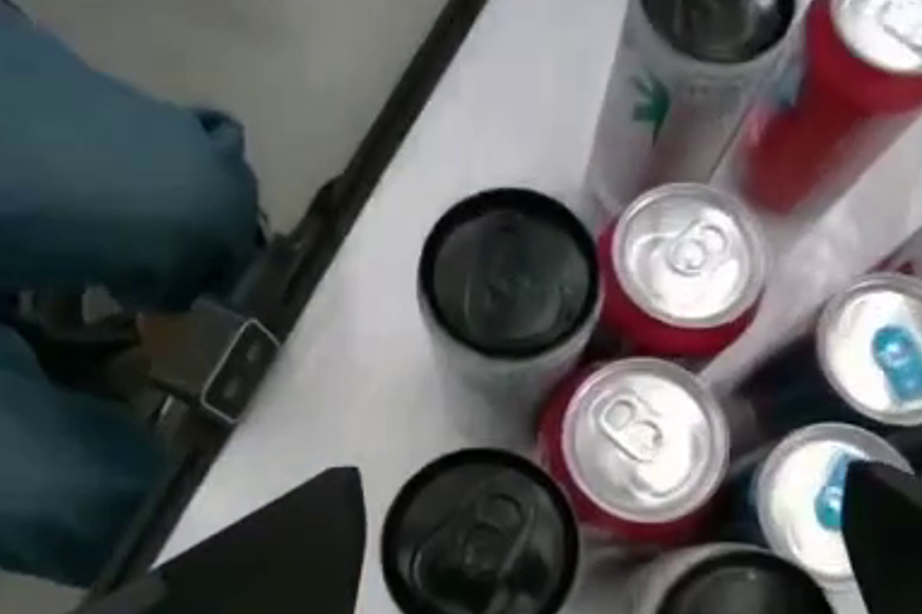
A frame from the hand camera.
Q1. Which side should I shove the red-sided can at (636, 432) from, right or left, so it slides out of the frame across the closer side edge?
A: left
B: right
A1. A

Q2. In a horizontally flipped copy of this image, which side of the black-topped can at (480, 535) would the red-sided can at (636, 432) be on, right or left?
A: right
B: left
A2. B

